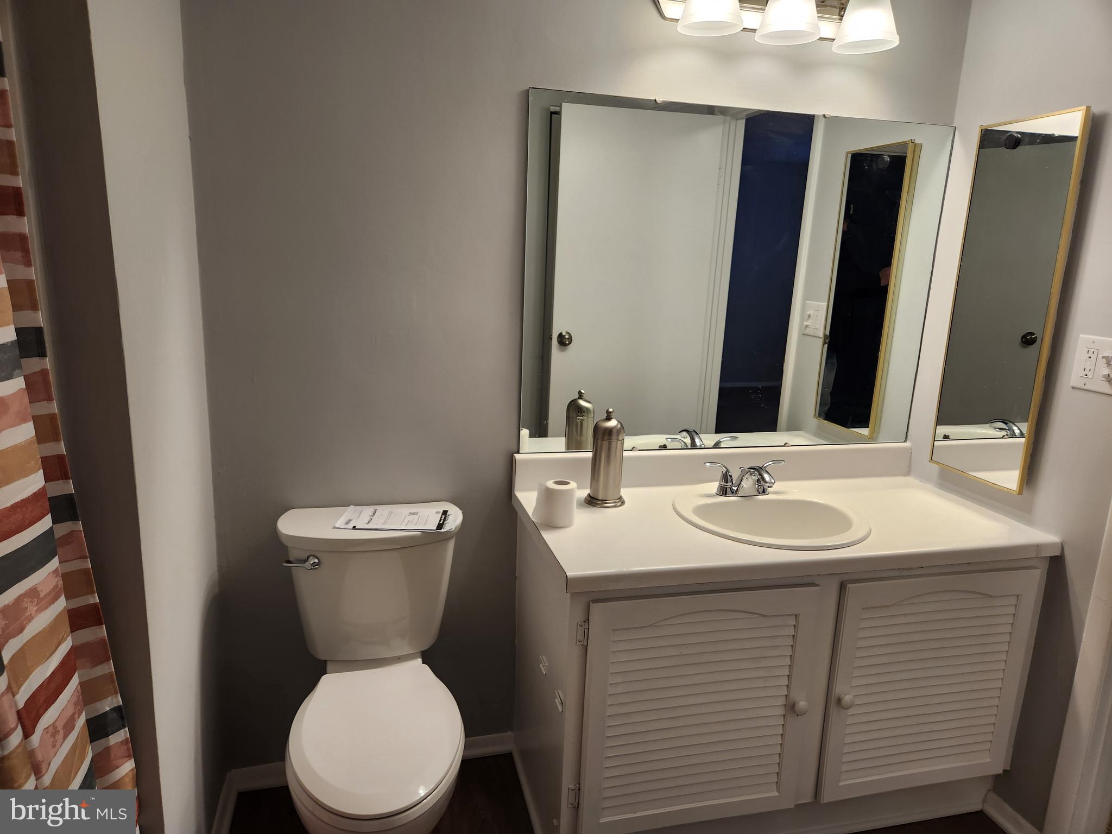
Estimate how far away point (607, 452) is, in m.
1.85
